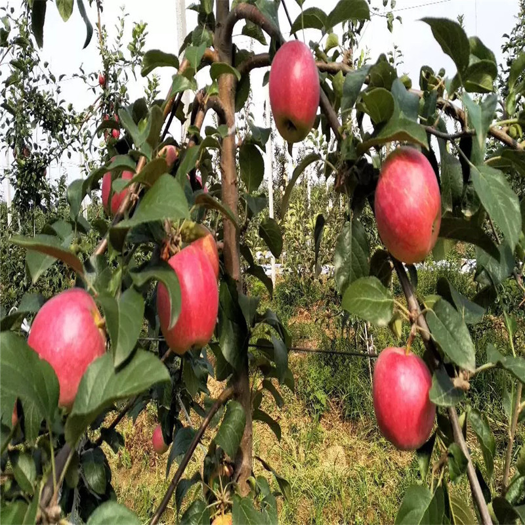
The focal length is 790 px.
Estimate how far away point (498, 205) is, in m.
0.593
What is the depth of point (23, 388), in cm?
52.8
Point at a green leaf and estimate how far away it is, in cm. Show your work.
Pixel: (111, 388)
Edges: (65, 427), (157, 357)
Apparent size = √((157 − 65)² + (427 − 357)²) = 116 px
Real size ≈ 7.7 cm
Distance from the camera = focal length × real size / apparent size = 790 × 7.7 / 116 = 52.4 cm
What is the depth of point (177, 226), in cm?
65.9
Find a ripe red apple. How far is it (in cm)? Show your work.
Pixel: (68, 338)
Edges: (67, 406), (71, 288)
Apparent size = √((71 − 67)² + (406 − 288)²) = 118 px
Real size ≈ 8.5 cm
Distance from the camera = focal length × real size / apparent size = 790 × 8.5 / 118 = 56.9 cm
